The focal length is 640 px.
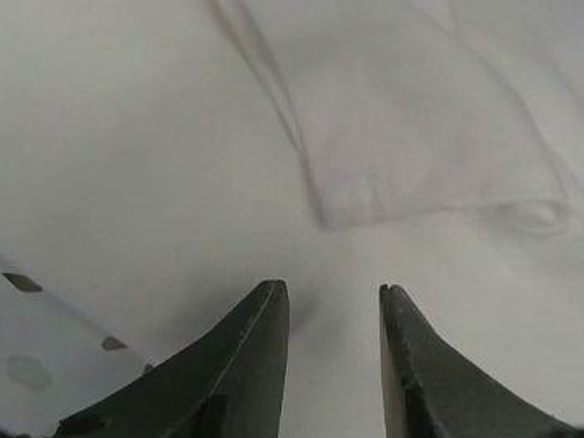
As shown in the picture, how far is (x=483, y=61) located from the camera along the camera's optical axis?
185 millimetres

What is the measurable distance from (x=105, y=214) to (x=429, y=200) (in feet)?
0.286

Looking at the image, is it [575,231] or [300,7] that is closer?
[300,7]

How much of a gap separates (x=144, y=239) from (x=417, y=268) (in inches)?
3.11

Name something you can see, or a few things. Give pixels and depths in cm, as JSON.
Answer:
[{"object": "cloth", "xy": [373, 87], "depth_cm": 17.6}]

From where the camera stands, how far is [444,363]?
0.094 m

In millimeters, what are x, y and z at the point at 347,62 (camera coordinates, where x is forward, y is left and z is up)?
(174, -15, 43)

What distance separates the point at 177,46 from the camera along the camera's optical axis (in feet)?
0.542

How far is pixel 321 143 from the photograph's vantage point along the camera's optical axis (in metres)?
0.176

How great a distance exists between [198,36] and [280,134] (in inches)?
1.30

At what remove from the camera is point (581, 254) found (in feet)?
0.676

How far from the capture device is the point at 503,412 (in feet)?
0.247

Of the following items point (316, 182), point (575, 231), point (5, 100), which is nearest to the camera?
point (5, 100)

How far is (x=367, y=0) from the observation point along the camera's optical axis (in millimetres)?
175

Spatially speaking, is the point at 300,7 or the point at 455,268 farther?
the point at 455,268

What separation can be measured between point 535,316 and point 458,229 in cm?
4.2

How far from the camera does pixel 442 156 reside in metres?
0.182

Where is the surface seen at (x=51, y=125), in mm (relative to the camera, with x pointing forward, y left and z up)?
(159, 57, 23)
